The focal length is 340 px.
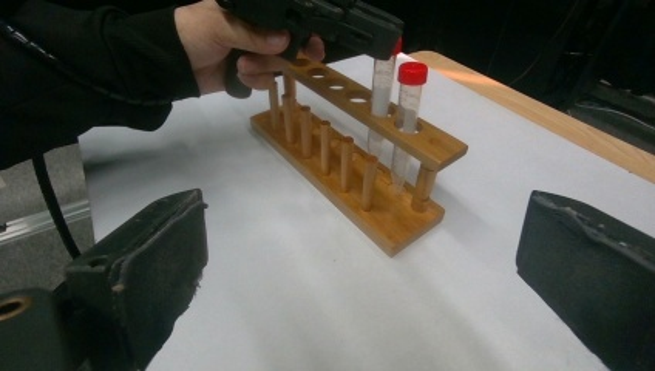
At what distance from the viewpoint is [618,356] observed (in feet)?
0.208

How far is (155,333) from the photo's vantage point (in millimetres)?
66

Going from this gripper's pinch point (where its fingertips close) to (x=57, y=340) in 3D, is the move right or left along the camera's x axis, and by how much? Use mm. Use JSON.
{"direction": "left", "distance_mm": 47}

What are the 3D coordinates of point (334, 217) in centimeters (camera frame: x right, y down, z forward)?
(0.7, 3.0, 31.1)

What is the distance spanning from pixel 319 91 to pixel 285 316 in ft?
0.657

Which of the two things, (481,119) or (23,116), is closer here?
(23,116)

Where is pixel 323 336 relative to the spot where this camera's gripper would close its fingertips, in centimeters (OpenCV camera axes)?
(-1.1, 9.8, 11.9)

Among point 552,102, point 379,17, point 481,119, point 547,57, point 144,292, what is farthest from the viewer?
point 552,102

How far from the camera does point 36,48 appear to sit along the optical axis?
0.806 feet

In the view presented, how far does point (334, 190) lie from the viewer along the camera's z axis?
31.6 cm

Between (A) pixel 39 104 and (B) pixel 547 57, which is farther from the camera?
(B) pixel 547 57

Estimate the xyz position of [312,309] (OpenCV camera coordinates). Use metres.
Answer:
(-0.010, 0.091, 0.245)

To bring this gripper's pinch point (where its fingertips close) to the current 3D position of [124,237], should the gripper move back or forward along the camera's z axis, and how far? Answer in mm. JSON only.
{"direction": "back", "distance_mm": 48}

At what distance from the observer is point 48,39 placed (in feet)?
0.814

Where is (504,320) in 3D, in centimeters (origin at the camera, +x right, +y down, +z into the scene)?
(12.8, 9.8, 24.0)

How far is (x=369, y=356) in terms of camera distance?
0.222 metres

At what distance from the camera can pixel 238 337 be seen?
0.230 meters

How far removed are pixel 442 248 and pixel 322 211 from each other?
11.1 centimetres

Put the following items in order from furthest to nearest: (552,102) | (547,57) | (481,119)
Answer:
(552,102) → (547,57) → (481,119)

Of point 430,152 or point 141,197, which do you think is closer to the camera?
point 430,152

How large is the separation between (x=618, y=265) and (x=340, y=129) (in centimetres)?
36.4

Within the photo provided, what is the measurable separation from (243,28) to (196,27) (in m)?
0.037

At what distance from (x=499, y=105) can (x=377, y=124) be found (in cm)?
27.9

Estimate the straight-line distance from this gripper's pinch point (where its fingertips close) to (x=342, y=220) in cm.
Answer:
19.8

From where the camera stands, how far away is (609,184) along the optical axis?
1.137 ft

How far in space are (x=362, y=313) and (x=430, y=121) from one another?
27.8cm

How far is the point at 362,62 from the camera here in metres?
0.558
